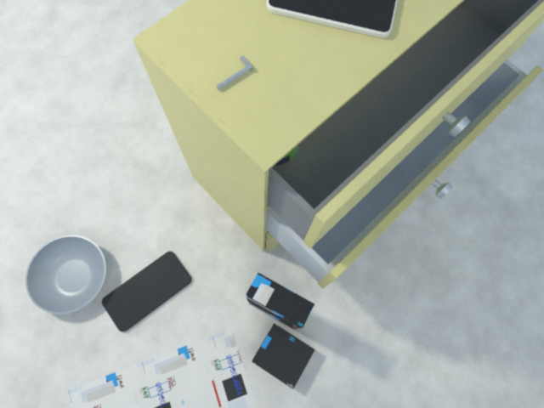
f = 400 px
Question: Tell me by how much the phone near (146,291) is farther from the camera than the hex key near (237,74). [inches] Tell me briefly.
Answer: About 12.4 inches further away.

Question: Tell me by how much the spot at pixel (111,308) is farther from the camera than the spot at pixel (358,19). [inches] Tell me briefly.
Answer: About 11.1 inches further away.

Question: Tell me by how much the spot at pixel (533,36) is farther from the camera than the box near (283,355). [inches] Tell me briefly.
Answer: About 10.2 inches further away.

